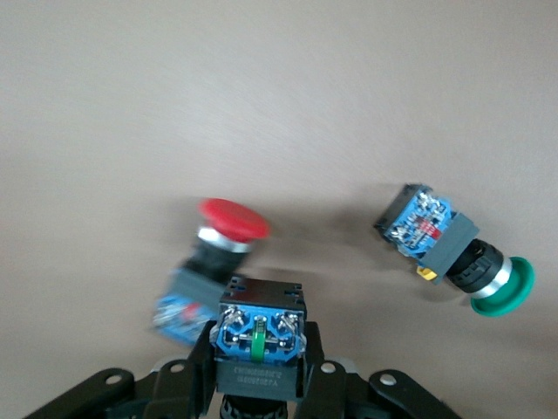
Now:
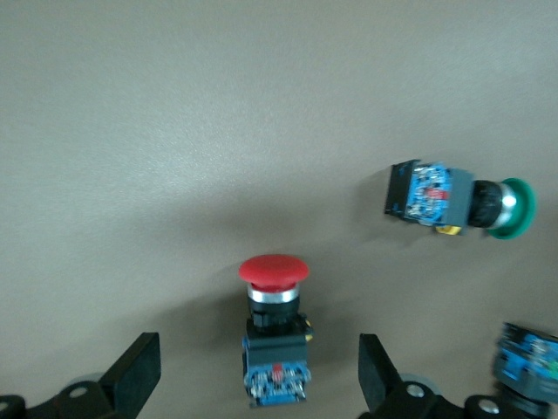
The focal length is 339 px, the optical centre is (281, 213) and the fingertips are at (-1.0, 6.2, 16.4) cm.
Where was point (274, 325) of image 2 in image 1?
[202, 265]
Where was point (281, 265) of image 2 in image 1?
[241, 216]
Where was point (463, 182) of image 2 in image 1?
[462, 232]
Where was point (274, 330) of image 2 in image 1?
[201, 269]
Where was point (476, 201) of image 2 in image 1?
[468, 258]
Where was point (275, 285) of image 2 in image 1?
[225, 230]
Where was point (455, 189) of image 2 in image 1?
[450, 234]
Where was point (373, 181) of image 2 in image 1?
[379, 190]
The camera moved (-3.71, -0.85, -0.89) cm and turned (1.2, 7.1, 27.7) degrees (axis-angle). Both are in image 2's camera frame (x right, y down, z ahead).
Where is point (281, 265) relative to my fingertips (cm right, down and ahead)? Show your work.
Same point in image 1: (241, 216)
Lens distortion: small
With the camera's turn undone = (241, 216) rotated by (-1.2, -7.1, -27.7) degrees = (207, 252)
Parallax in x = 207 - 281 = -74 px
Pixels from centre = 207 - 281 = -74 px
Depth = (focal length * move right - pixels from centre * move ahead) / parallax = (339 * (-3.71) - (-74) * (-0.89)) / (-74) = (-1257.69 - 65.86) / (-74) = -1323.55 / (-74) = 17.9 cm
Right of the camera = (x - centre x) * depth / focal length = (281 - 281) * 17.9 / 339 = 0.0 cm
Down from the camera = (y - centre y) * depth / focal length = (265 - 213) * 17.9 / 339 = 2.7 cm
From the fingertips = (right, down, depth) - fingertips = (0.0, 2.7, 17.9) - (-1.0, 6.2, 16.4) = (1.0, -3.5, 1.5) cm
Between the fingers? no
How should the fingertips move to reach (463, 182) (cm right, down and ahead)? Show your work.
Same point in image 1: (462, 232)
Lens distortion: small
With the camera's turn undone = (462, 232) rotated by (-1.2, -7.1, -27.7) degrees = (403, 166)
Parallax in x = 403 - 463 = -60 px
Pixels from centre = 403 - 281 = 122 px
Depth = (focal length * move right - pixels from centre * move ahead) / parallax = (339 * (-3.71) - 122 * (-0.89)) / (-60) = (-1257.69 - (-108.58)) / (-60) = -1149.11 / (-60) = 19.2 cm
Right of the camera = (x - centre x) * depth / focal length = (463 - 281) * 19.2 / 339 = 10.3 cm
Down from the camera = (y - centre y) * depth / focal length = (182 - 213) * 19.2 / 339 = -1.8 cm
From the fingertips = (right, down, depth) - fingertips = (10.3, -1.8, 19.2) - (-1.0, 6.2, 16.4) = (11.3, -8.0, 2.8) cm
Between the fingers? no
